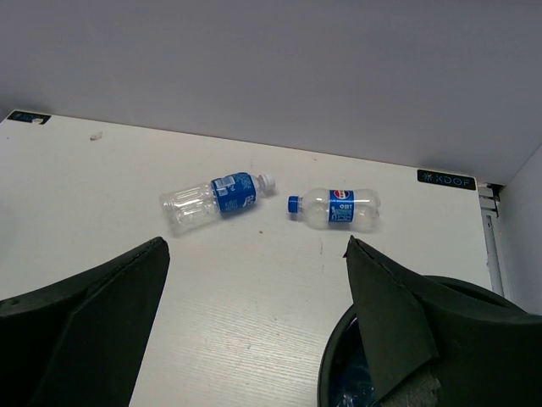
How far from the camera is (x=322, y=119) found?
63.8 cm

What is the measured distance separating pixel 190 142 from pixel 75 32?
29.1 centimetres

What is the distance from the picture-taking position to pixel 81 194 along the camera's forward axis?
668mm

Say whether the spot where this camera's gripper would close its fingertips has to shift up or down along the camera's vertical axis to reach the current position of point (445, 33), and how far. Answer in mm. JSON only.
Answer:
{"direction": "up", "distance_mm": 265}

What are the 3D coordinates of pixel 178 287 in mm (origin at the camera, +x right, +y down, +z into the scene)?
(-153, 129, 545)

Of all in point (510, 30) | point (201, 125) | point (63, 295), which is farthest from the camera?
point (201, 125)

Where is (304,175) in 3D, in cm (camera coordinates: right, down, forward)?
(6.7, -6.8, 67.4)

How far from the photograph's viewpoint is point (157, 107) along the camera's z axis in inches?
28.28

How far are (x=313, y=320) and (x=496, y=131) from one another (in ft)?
1.47

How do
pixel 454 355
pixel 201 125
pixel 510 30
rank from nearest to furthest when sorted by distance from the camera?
pixel 454 355 → pixel 510 30 → pixel 201 125

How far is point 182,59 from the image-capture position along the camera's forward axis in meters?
0.61

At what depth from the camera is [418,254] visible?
563 mm

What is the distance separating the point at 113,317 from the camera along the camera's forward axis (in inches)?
3.92

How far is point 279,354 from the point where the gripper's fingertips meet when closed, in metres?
0.38

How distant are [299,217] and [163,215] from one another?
0.26m

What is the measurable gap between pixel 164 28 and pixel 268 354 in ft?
1.83

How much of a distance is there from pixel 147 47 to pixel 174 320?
1.583ft

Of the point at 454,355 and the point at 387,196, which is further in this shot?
the point at 387,196

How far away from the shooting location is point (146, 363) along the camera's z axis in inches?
18.83

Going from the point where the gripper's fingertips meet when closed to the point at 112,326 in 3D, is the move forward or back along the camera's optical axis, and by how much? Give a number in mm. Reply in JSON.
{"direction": "back", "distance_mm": 50}

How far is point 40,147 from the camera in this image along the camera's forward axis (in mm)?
752

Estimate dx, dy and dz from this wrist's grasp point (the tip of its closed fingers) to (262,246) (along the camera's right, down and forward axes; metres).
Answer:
(-0.008, 0.049, 0.434)

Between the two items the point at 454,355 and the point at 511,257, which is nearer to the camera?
the point at 454,355

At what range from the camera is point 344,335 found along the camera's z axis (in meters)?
0.27

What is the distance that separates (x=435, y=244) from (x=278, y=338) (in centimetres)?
31.6

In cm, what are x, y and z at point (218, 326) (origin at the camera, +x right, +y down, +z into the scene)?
(-8.1, 17.9, 50.6)

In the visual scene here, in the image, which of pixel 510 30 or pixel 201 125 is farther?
pixel 201 125
